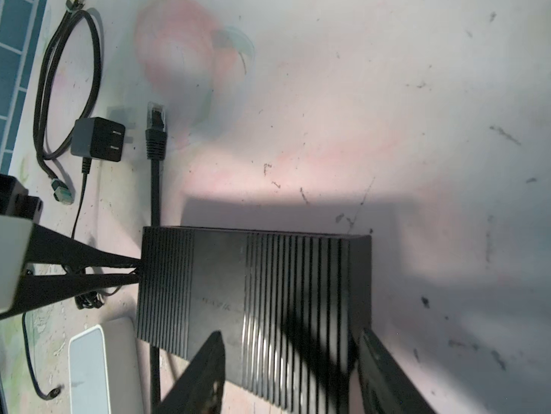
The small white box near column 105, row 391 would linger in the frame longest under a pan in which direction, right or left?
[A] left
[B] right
A

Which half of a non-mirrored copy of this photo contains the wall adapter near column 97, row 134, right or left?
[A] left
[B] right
A

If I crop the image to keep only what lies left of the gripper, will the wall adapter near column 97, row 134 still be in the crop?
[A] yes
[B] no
A

